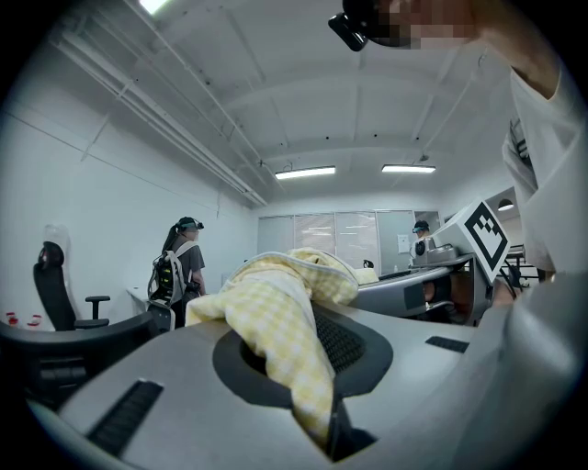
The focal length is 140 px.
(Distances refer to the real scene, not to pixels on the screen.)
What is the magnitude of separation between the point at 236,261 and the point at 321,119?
3328mm

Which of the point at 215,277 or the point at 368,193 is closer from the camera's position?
the point at 215,277

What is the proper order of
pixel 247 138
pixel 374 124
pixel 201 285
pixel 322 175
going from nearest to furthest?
1. pixel 201 285
2. pixel 374 124
3. pixel 247 138
4. pixel 322 175

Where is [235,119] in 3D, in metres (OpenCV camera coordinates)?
(-1.057, -2.066, 1.972)

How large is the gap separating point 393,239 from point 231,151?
4179mm

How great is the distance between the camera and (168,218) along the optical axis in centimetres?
155.2

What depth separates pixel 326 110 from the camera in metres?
1.867

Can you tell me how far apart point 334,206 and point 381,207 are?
3.826 feet

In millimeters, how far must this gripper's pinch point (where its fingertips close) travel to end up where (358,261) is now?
3287

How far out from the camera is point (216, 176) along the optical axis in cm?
251.2

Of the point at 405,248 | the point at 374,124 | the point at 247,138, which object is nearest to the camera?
the point at 374,124

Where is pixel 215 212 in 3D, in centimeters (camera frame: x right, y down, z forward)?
(-154.1, -42.6, 248.7)

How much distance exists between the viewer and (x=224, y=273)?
8.495 feet

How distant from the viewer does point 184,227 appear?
1096mm

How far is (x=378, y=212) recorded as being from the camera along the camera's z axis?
9.974 ft

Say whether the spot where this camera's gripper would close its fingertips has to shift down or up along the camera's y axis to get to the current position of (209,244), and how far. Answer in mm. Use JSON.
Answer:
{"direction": "down", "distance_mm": 137}

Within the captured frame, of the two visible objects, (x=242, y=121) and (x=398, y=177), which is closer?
(x=242, y=121)

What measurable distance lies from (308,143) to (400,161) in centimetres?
224.3

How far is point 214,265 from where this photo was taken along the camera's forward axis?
2367 mm

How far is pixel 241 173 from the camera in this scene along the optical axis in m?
2.905

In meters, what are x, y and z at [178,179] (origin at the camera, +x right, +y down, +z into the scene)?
(-1.779, -0.845, 1.693)

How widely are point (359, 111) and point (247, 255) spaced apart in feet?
12.594

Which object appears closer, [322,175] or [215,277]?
[215,277]

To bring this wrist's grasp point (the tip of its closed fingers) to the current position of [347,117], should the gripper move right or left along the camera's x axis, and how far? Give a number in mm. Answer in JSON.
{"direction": "right", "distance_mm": 939}

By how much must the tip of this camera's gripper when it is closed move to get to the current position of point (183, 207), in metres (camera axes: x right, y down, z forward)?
(-1.728, -0.477, 1.689)

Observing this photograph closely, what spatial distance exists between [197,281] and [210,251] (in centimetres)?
149.6

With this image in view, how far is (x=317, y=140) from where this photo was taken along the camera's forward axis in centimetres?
254.8
